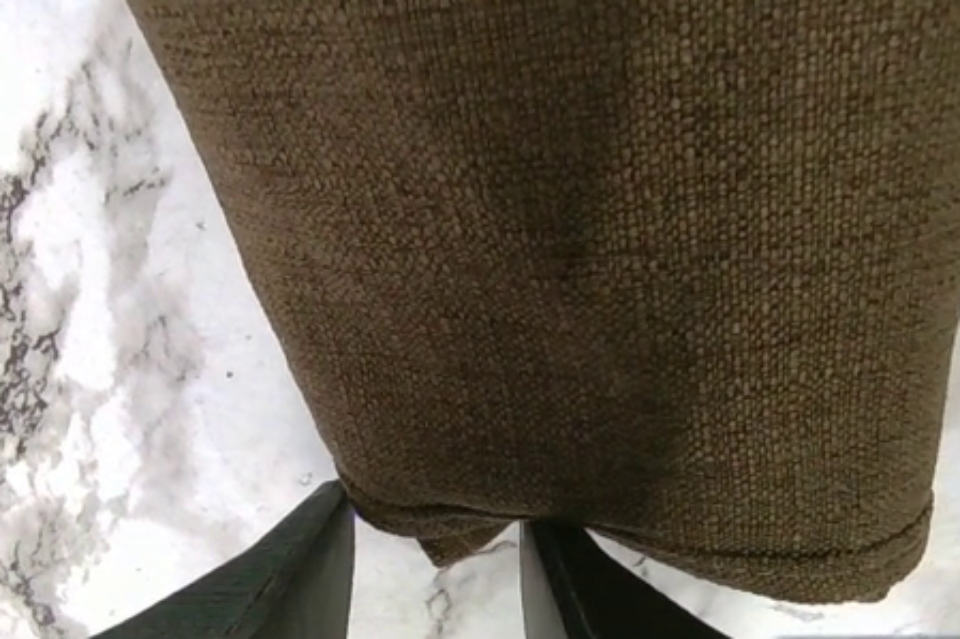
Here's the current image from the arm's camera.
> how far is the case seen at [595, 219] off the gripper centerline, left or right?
Maybe 1.9 cm to the right.
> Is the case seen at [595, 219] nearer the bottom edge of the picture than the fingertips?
No.
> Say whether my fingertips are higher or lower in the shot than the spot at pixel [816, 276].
The fingertips are lower in the shot.
